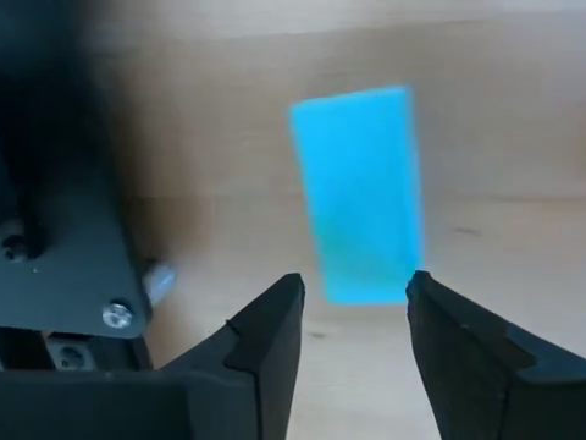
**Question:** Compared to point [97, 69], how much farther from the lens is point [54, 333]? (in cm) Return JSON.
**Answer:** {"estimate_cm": 2.0}

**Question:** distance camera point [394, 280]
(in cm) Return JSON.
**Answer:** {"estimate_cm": 11.2}

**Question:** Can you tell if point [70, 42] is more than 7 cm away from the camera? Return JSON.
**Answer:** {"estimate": true}

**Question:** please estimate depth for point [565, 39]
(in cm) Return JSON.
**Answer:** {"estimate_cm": 9.4}

